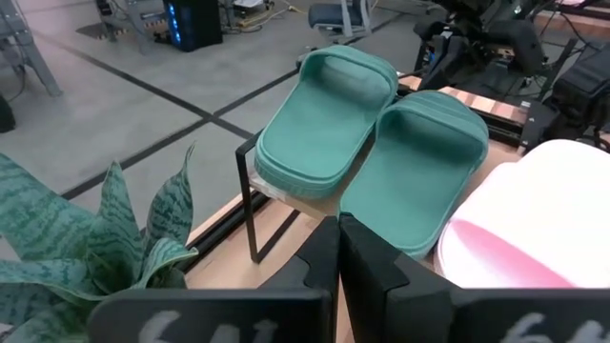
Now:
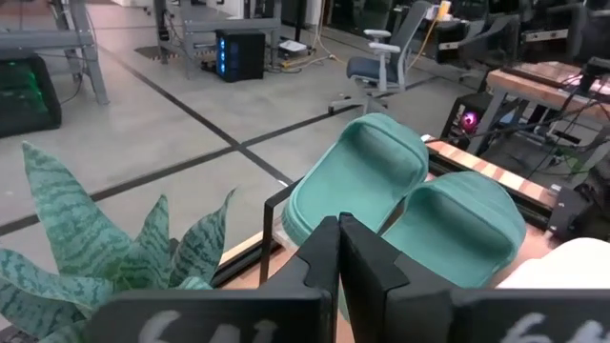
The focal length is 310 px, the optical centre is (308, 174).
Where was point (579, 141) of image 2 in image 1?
[546, 59]
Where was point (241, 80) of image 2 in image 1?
[200, 47]
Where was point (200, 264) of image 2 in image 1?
[173, 228]
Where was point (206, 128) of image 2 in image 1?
[173, 103]
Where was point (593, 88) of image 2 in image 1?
[556, 1]
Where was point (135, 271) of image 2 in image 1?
[106, 245]
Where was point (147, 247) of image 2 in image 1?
[111, 219]
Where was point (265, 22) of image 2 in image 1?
out of view
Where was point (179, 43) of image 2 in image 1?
[124, 16]
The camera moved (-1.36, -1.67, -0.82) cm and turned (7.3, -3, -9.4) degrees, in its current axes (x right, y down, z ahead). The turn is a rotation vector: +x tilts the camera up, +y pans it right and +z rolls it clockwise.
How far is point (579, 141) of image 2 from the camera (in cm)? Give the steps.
In image 1: (546, 59)
Lens distortion: small
With the camera's turn undone = (546, 59) rotated by (-7.3, 3, 9.4) degrees = (578, 140)
Shift in x = 578 - 579 = -1 px, too small to triangulate
Estimated depth ≈ 257.4 cm
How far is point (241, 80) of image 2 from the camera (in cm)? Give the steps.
In image 1: (200, 47)
Lens distortion: small
With the camera's turn undone = (200, 47) rotated by (-7.3, 3, 9.4) degrees = (240, 79)
Shift in x = 240 - 241 = -1 px, too small to triangulate
Estimated depth ≈ 343.7 cm
